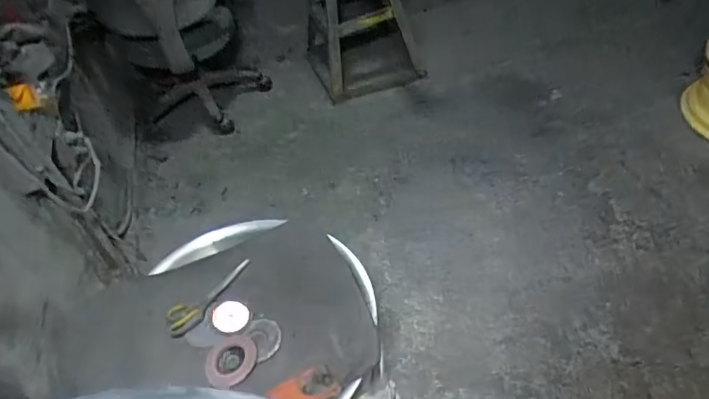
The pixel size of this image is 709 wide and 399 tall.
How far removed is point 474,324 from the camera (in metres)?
1.265

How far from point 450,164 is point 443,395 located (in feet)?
2.294

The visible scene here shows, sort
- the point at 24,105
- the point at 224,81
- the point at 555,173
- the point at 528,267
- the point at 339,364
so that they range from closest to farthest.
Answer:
the point at 339,364 → the point at 24,105 → the point at 528,267 → the point at 555,173 → the point at 224,81

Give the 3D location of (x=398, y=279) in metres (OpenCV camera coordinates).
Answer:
(0.116, 0.211, 1.355)

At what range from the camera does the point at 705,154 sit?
4.993 ft

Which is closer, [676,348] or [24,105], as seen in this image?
[24,105]

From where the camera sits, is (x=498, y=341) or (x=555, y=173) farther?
(x=555, y=173)

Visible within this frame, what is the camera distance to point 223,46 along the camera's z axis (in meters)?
1.775

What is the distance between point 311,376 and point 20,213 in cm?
69.3

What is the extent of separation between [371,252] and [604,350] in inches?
24.12

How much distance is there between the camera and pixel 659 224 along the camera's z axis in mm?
1380

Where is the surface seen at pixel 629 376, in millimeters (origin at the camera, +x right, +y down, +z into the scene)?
(613, 395, 1140)

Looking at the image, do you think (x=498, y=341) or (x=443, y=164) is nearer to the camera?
(x=498, y=341)

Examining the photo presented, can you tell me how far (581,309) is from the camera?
4.101ft

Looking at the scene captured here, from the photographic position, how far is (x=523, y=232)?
141.6cm

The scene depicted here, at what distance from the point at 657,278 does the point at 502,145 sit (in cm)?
57.6

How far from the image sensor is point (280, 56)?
5.978 feet

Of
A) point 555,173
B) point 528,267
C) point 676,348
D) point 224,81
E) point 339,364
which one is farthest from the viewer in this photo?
point 224,81

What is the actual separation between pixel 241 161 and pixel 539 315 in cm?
102.1

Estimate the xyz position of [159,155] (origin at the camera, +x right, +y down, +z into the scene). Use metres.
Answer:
(-0.651, -0.147, 1.708)

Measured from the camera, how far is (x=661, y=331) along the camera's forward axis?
1.183 metres

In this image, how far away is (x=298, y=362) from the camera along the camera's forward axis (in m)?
0.839

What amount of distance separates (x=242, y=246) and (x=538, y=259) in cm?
79.5
